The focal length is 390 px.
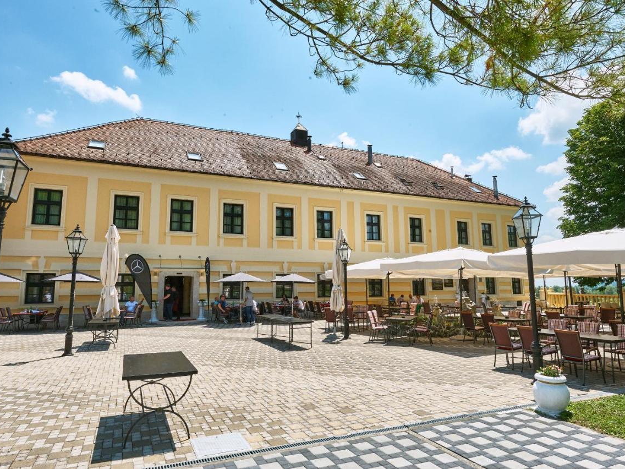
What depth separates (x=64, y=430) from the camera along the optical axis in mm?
4632

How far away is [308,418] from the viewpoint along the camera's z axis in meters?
5.04

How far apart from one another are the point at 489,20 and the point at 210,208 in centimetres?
1696

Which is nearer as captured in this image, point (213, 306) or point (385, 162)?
point (213, 306)

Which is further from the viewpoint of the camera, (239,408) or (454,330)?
(454,330)

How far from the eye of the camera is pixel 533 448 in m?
4.10

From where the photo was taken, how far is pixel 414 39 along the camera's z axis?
5137 mm

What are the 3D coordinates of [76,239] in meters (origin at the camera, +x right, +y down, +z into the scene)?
(-6.14, 0.14, 10.12)

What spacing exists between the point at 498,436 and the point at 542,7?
15.4 feet

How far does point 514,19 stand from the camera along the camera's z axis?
13.8 feet

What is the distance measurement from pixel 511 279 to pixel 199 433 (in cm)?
2678

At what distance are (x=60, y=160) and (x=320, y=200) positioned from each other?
1273cm

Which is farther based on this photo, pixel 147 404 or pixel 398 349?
pixel 398 349

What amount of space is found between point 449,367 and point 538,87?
5542 mm

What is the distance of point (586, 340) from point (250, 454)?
7886 mm

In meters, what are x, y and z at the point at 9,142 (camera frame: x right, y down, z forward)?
(-3.19, -0.96, 4.08)

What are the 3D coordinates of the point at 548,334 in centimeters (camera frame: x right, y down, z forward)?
(506, 215, 837)

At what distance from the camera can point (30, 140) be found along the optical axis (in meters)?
17.3

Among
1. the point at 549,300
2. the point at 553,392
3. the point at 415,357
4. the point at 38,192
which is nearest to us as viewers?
the point at 553,392

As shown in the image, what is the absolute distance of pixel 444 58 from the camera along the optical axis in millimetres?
5209

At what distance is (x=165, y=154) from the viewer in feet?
65.7

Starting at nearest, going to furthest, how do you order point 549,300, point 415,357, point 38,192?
point 415,357, point 38,192, point 549,300

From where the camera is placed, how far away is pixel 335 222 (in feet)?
73.9
